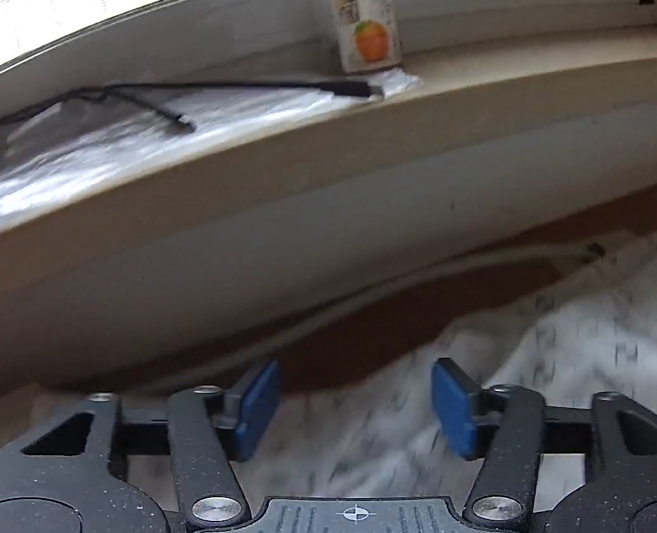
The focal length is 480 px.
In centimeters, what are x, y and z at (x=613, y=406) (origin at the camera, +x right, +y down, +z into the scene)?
(5.8, 3.0, 8.2)

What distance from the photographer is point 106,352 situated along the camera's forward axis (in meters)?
0.256

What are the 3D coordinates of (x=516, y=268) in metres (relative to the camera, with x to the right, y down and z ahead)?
(0.111, 0.002, 0.266)

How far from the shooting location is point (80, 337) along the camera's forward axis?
0.245 metres

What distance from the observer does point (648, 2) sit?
0.342 metres

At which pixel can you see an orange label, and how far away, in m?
(359,9), 0.248 m

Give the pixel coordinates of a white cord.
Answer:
(408, 279)

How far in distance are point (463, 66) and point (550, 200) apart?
4.45 inches

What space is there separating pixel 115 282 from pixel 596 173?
320mm

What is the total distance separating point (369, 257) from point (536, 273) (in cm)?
10.0

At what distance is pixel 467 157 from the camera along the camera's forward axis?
0.872ft

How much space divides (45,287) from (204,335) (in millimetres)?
97

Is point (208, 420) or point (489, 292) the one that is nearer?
point (208, 420)

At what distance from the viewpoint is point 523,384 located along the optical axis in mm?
189

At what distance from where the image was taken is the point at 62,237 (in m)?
0.184

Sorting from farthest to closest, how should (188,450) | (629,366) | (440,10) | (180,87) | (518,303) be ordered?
(440,10)
(180,87)
(518,303)
(629,366)
(188,450)

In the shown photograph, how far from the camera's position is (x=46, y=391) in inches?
8.64

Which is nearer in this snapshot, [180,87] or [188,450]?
[188,450]

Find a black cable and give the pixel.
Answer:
(173, 119)

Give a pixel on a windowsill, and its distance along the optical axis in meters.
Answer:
(473, 97), 0.207 meters

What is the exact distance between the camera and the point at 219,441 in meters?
0.081
